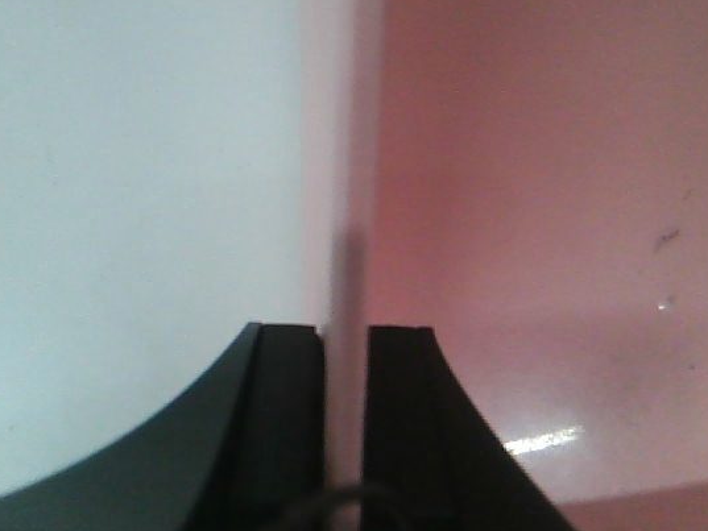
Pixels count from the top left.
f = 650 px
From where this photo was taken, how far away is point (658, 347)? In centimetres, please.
Around 19.4 cm.
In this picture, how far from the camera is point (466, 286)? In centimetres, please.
About 17.9 cm from the camera.
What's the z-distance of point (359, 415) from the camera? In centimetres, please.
The depth is 9.0 cm.
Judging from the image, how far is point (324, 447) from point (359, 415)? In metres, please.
0.006 m or so.
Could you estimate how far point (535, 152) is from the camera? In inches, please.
That's 6.8 in.
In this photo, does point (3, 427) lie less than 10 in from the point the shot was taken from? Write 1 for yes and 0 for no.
1
